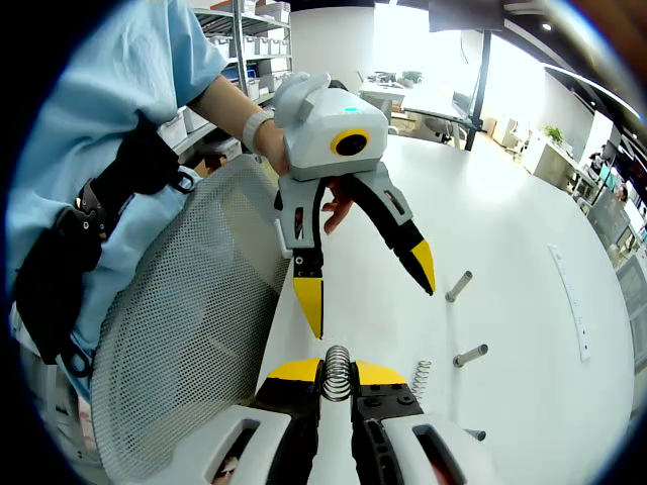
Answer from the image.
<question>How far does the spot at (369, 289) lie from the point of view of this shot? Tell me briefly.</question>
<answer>The spot at (369, 289) lies at roughly 27.9 cm from the camera.</answer>
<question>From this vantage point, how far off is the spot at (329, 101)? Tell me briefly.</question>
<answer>Along the camera's viewing axis, the spot at (329, 101) is 11.6 cm out.</answer>
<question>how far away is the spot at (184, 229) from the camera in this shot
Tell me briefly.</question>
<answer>From where the picture was taken, the spot at (184, 229) is about 20.5 cm away.</answer>
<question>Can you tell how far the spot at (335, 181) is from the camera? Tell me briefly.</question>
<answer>The distance between the lens and the spot at (335, 181) is 19.0 cm.</answer>
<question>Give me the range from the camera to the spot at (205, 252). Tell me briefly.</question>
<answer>The distance between the lens and the spot at (205, 252) is 23.0 cm.</answer>
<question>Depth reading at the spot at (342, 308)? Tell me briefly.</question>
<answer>The estimated depth of the spot at (342, 308) from the camera is 26.4 cm.</answer>
